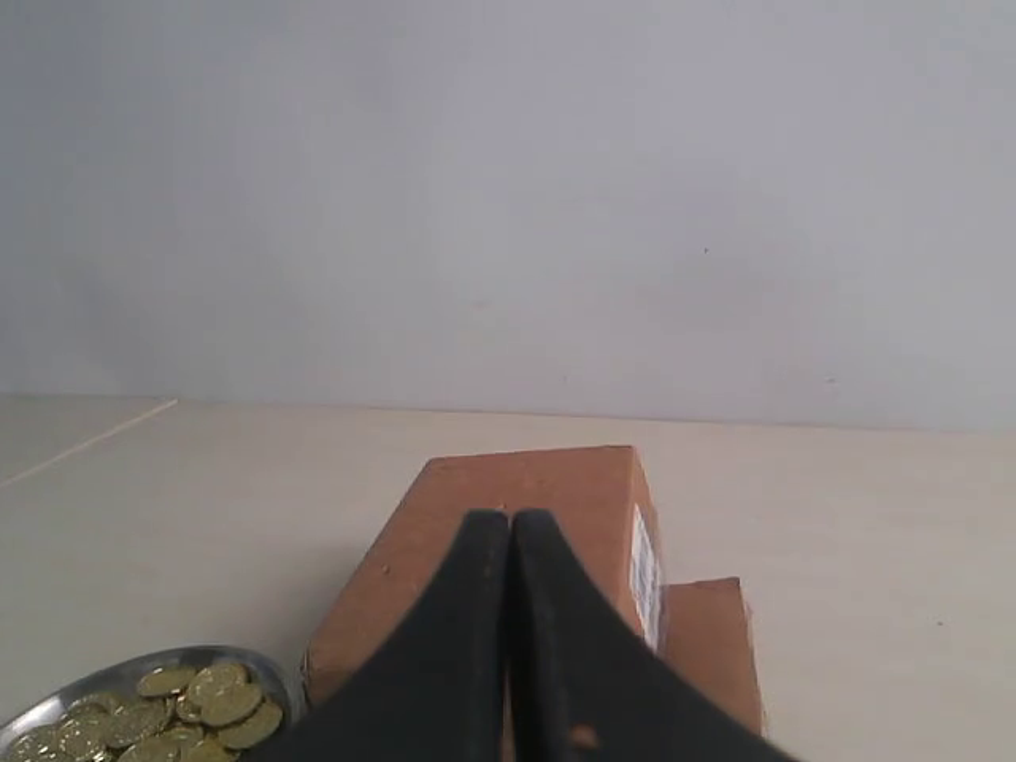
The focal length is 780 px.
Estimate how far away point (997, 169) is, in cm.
57.1
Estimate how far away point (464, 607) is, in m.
0.09
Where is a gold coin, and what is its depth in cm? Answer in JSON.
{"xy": [167, 681], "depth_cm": 49.0}
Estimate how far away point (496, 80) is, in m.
0.72
